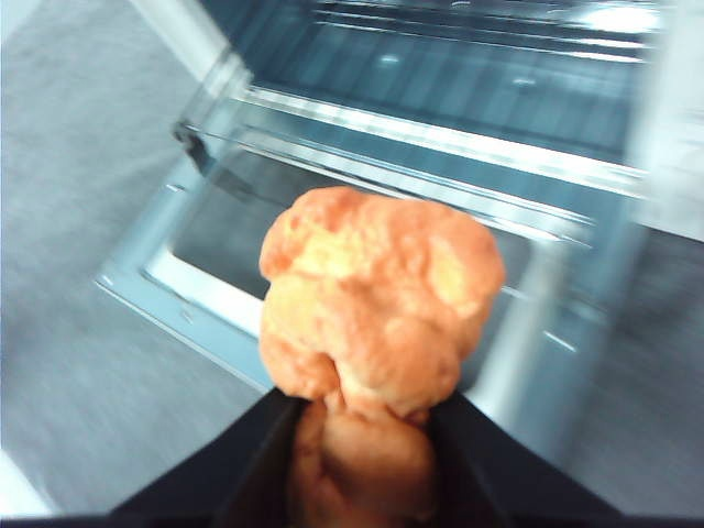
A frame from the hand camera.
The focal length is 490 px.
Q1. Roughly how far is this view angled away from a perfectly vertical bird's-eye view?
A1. 34°.

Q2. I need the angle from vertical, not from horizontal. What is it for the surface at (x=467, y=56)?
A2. 88°.

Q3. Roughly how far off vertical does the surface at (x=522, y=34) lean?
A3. 53°.

